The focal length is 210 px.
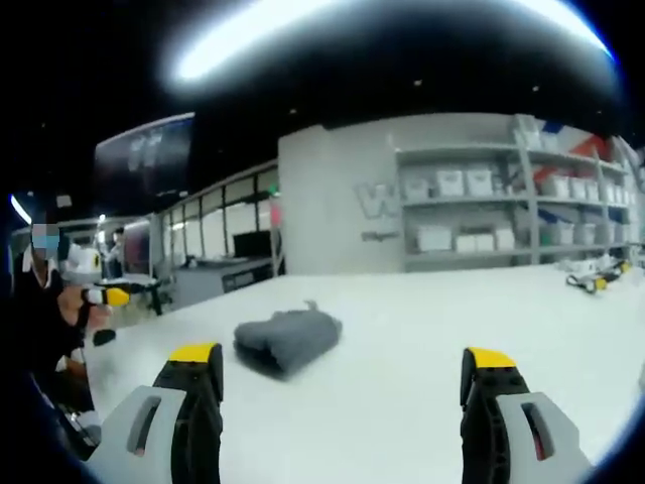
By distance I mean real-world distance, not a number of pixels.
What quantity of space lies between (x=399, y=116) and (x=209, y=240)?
4.570 m

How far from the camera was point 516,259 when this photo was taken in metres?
2.082

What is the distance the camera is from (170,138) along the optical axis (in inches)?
21.77

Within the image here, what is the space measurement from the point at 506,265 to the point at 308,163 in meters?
3.105

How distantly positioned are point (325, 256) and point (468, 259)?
6.397 feet

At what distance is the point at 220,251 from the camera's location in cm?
426.4

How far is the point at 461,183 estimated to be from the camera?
5.861ft

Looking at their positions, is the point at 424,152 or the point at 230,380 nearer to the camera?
the point at 230,380

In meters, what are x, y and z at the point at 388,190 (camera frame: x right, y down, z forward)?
(0.679, -0.810, 2.679)

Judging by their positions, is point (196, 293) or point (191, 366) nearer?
point (191, 366)

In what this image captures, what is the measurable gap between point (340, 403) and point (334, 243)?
2.752 m

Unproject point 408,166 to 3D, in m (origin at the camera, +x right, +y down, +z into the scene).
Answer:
(0.914, -1.080, 2.470)

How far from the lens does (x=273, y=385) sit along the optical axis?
281 millimetres

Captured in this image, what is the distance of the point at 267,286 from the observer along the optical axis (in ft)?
3.361

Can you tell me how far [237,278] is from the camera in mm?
2355

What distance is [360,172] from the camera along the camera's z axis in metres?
2.773
